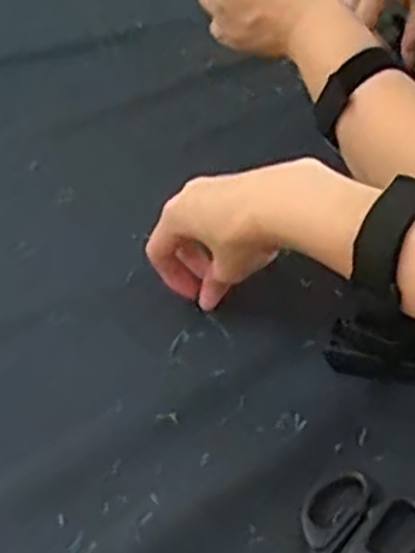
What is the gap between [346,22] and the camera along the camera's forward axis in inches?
22.55

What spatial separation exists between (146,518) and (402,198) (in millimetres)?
203

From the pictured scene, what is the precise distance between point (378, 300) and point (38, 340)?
0.244 m

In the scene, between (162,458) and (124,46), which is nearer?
(162,458)

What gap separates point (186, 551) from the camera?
0.391 metres

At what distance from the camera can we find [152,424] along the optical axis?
1.515ft

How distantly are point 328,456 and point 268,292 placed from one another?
14.3 centimetres

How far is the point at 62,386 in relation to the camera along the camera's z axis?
501 mm

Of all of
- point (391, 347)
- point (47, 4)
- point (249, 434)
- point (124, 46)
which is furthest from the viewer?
point (47, 4)

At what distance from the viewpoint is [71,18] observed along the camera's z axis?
1.006 m

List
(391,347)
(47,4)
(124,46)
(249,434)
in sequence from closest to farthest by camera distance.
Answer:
(391,347) < (249,434) < (124,46) < (47,4)

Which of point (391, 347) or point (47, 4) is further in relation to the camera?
point (47, 4)

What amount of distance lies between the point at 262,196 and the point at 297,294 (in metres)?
0.098

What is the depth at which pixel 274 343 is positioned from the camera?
49.5 centimetres

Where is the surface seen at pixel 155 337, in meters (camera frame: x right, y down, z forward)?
(-0.032, 0.039, 0.525)

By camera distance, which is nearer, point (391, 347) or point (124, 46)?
point (391, 347)

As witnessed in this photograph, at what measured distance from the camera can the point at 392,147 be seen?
51.4 cm

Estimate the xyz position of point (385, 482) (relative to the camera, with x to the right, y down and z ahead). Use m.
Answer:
(0.090, 0.104, 0.401)

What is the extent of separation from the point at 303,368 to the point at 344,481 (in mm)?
85

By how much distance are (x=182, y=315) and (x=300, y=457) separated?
0.497 ft

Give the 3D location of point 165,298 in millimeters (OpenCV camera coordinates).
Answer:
(-27, 15, 554)

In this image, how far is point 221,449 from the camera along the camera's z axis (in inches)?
17.27

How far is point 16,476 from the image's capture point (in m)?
0.445
